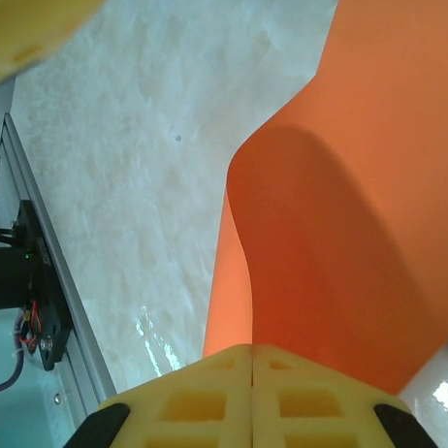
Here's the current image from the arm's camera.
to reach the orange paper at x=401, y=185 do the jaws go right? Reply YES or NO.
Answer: YES
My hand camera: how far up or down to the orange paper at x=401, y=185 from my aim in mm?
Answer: 33 millimetres up
